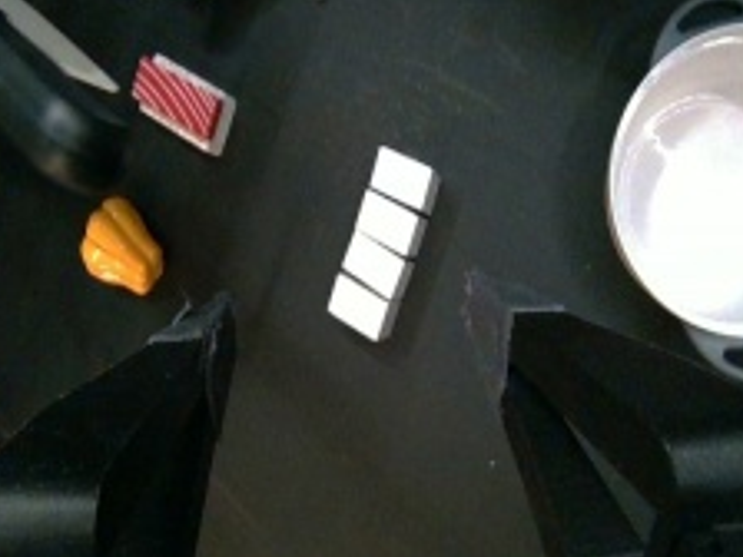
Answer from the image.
How long does the red block at (187, 101) measure from end to end, in metres? -> Looks like 0.096 meters.
how far away is the table at (300, 160) from the camera in this shot
Answer in metres. -> Close to 0.444 meters.
What depth does the camera see the white pot at (698, 174) at, in metres? -> The white pot at (698, 174) sits about 0.326 meters away.
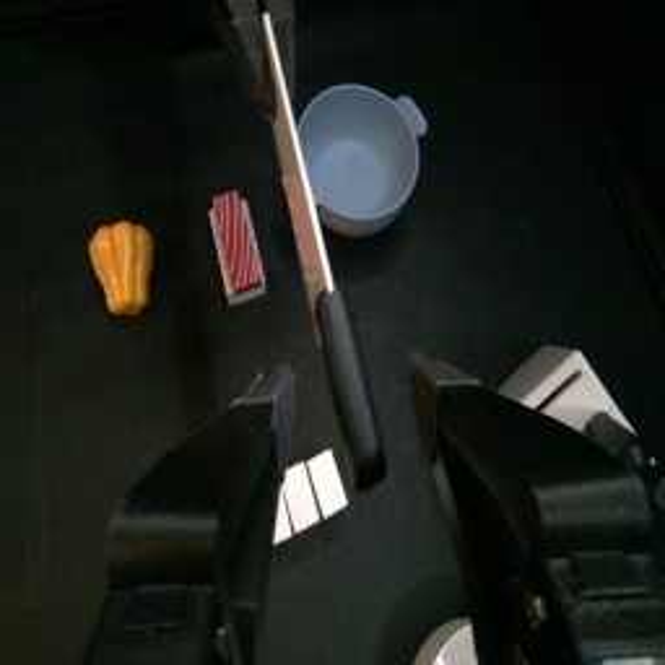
how far away is the blue bowl at (362, 157) from the camera in this shot
Answer in metres. -> Close to 0.521 meters.
What depth does the camera see the red block at (240, 242) at, in metres? -> The red block at (240, 242) sits about 0.446 meters away.
